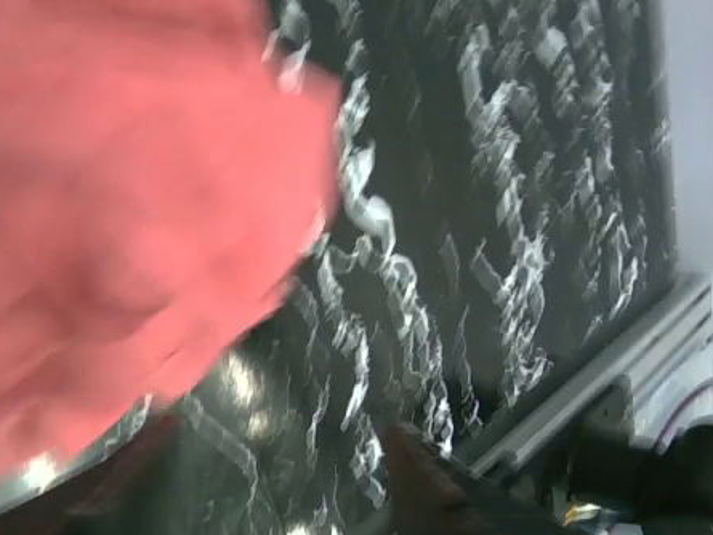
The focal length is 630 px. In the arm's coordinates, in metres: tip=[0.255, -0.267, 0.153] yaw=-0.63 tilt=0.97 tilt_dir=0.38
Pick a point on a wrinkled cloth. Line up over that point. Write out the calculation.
Wrinkled cloth: pixel (53, 181)
Going straight down, the gripper lands at: (107, 380)
Offset right in the image ≈ -0.011 m
Offset up in the image ≈ 0.073 m
Image right, in the arm's axes = (cos(yaw), sin(yaw)) = (cos(-0.63), sin(-0.63)) = (0.808, -0.589)
Image up, in the arm's axes = (-sin(yaw), cos(yaw)) = (0.589, 0.808)
Move = offset right × image right + offset up × image up = -0.011 × (0.808, -0.589) + 0.073 × (0.589, 0.808) = (0.034, 0.065) m
Goal = tip + move = (0.255, -0.267) + (0.034, 0.065) = (0.289, -0.202) m
Length of the move = √(0.034² + 0.065²) = 0.073 m
Lined up to begin with (within 0.02 m)? 0.073 ≥ 0.02, so no
